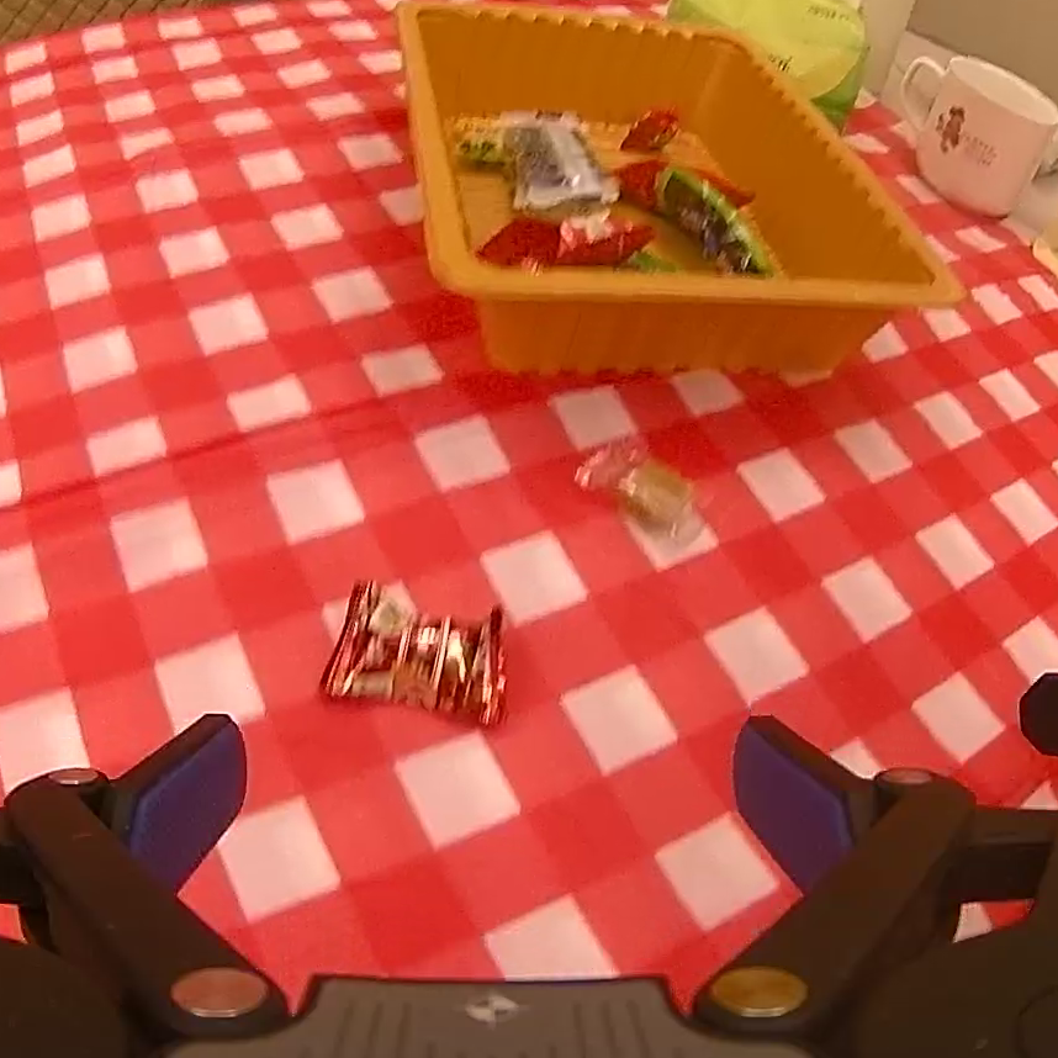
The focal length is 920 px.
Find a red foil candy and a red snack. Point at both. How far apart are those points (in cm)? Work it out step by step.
Red foil candy: pixel (435, 662), depth: about 26.6 cm
Red snack: pixel (654, 128), depth: about 48.7 cm
Gap across the image: about 28.2 cm
Depth gap = 48.7 - 26.6 = 22.1 cm
Distance = sqrt(gap across the image^2 + depth gap^2) = sqrt(28.2^2 + 22.1^2) = 35.8 cm
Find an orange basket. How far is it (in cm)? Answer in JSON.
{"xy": [634, 56], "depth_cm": 49.3}
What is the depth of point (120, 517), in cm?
29.3
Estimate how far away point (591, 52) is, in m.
0.487
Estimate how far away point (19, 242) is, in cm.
38.6
